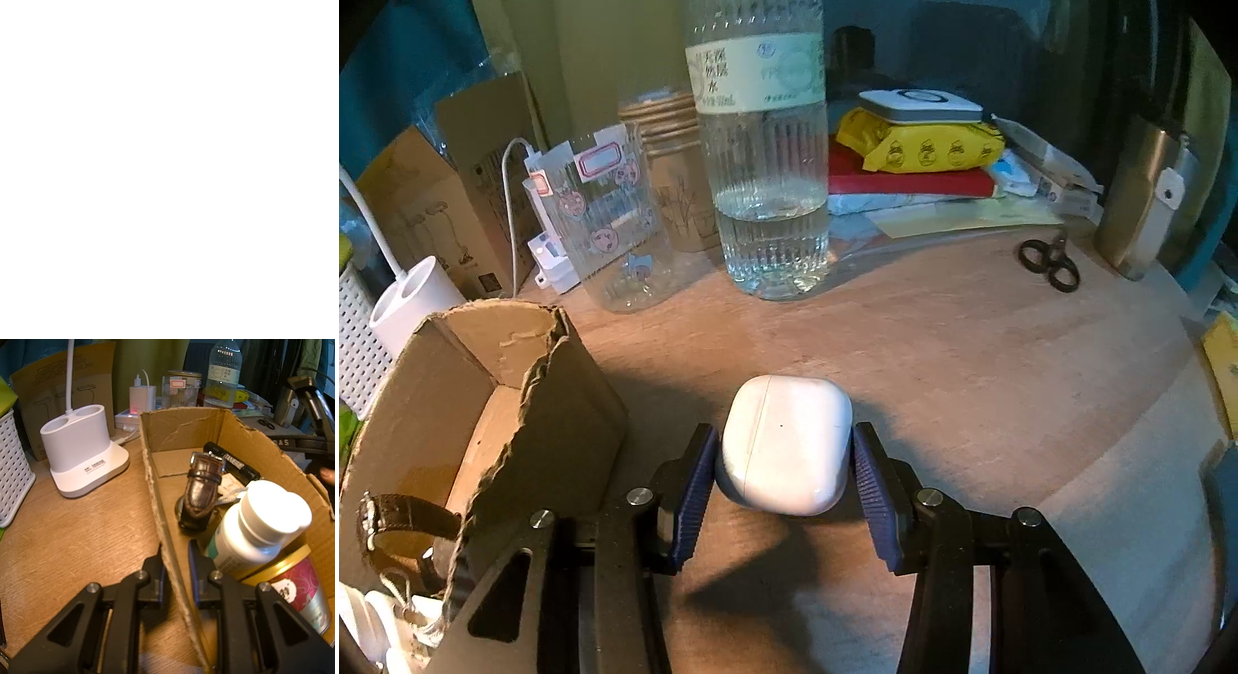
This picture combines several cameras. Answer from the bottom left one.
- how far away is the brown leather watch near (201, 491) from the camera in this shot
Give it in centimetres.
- The estimated depth of the brown leather watch near (201, 491) from the camera is 9.5 centimetres.
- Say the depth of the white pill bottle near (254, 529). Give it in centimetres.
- The white pill bottle near (254, 529) appears at a camera distance of 6.5 centimetres.
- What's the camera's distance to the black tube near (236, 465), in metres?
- The black tube near (236, 465) appears at a camera distance of 0.166 metres.
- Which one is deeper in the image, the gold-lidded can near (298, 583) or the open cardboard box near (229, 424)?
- As for the open cardboard box near (229, 424) and the gold-lidded can near (298, 583), the farther away is the open cardboard box.
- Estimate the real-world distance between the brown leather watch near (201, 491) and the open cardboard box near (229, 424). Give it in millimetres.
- A string stretched from the brown leather watch near (201, 491) to the open cardboard box near (229, 424) would measure 152 millimetres.
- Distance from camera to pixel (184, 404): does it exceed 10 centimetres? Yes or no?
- Yes
